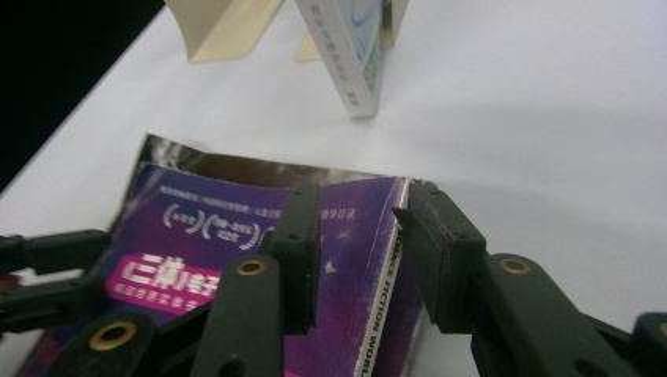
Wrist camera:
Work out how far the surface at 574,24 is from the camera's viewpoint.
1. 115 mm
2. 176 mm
2.
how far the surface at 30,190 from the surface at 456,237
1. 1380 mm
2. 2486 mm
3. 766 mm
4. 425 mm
4.
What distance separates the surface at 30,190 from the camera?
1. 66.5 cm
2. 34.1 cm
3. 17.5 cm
2.
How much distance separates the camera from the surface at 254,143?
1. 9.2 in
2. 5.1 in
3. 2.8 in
1.
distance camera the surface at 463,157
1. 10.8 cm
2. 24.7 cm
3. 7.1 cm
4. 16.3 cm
4.
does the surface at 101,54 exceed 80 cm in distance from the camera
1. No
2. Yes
2.
